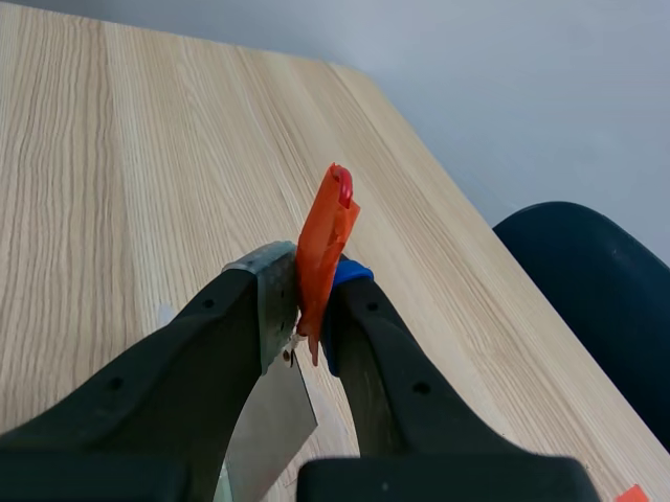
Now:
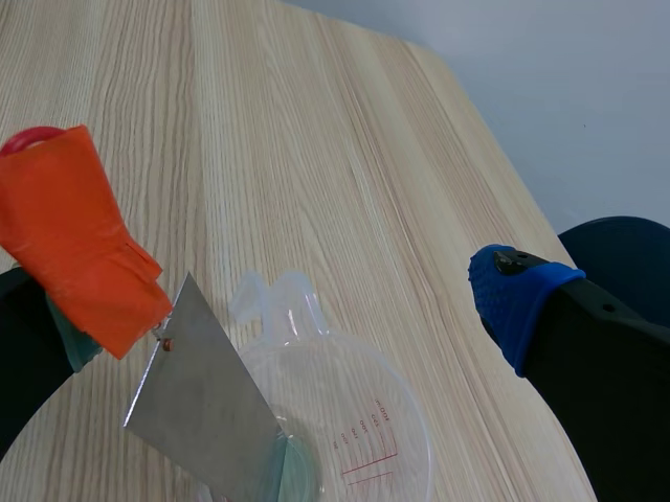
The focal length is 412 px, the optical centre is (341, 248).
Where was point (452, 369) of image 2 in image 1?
hidden
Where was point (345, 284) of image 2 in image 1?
hidden
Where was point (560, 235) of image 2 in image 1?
[494, 228]
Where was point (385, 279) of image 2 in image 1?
hidden
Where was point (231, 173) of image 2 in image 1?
[157, 210]
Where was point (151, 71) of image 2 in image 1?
[67, 121]
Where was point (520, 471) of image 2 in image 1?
hidden
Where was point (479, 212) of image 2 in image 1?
[413, 217]
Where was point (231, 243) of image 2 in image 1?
[160, 279]
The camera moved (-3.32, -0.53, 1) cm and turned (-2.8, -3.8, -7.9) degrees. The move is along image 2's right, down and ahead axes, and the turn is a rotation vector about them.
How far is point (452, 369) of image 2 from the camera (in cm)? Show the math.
In image 1: hidden, so can't triangulate
Estimated depth ≈ 30.4 cm
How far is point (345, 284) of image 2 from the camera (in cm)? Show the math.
In image 1: hidden, so can't triangulate
Estimated depth ≈ 31.1 cm
